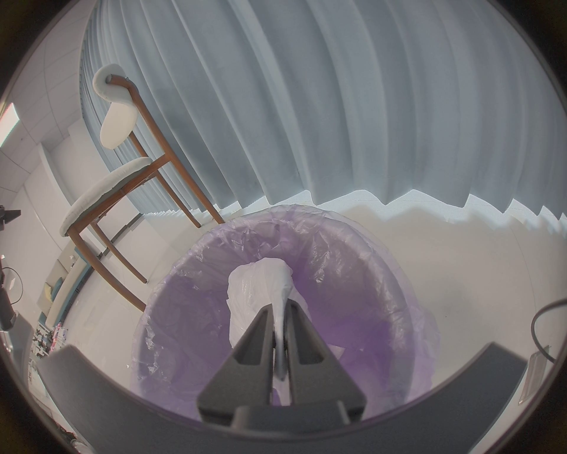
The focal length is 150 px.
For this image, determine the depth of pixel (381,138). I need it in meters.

0.292 meters.

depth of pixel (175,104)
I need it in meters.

0.476 meters.

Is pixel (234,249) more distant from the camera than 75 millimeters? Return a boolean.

True

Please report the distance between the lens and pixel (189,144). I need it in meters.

0.599 meters.

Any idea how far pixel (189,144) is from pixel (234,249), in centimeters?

71.6 centimeters.

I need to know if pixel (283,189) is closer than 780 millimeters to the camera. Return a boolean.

True

